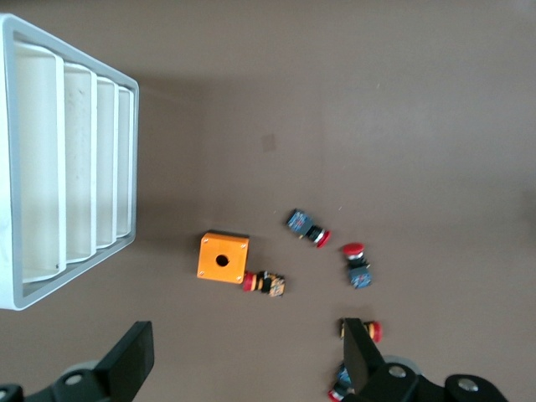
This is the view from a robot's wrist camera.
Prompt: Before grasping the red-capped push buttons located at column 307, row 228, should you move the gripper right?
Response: Yes.

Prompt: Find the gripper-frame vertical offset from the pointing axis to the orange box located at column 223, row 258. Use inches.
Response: 2.5in down.

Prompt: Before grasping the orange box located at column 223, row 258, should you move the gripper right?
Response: No.

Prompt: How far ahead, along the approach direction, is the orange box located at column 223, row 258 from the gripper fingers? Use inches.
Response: About 15.2in.

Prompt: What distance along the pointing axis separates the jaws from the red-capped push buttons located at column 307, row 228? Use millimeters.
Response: About 415mm.

